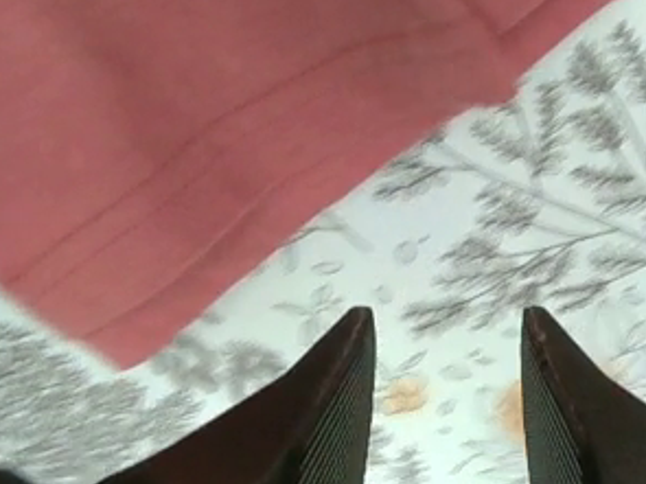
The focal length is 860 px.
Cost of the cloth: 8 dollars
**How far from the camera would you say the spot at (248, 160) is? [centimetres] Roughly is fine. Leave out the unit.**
20

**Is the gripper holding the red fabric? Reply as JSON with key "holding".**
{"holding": "no"}

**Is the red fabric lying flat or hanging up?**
lying flat

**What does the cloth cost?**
8 dollars

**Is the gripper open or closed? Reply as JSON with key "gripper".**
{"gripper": "open"}

